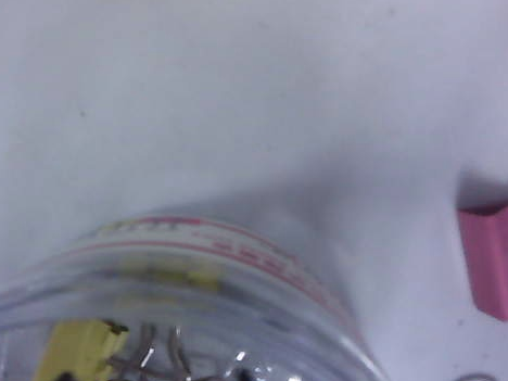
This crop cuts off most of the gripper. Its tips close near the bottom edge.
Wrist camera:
Question: What's the forward offset of the pink clip from the fingertips along the tool axis?
a: 0.045 m b: 0.027 m
Answer: b

Question: To get my fingers lined up with the pink clip, which way and how far do I move sideways?
a: left 0.076 m b: right 0.076 m
Answer: b

